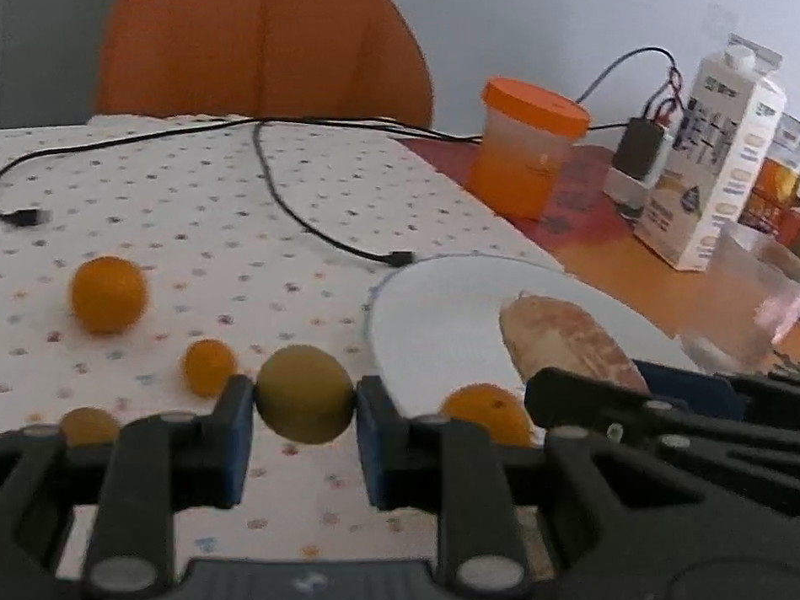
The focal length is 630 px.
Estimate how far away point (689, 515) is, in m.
0.062
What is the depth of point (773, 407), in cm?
15.3
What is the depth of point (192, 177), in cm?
46.8
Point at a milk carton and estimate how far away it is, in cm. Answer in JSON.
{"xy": [734, 107], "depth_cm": 46.2}
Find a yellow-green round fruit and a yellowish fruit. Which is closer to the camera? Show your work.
Yellow-green round fruit: at (303, 388), depth ≈ 14.8 cm
Yellowish fruit: at (106, 286), depth ≈ 28.2 cm
Comparison: 14.8 < 28.2
Answer: yellow-green round fruit
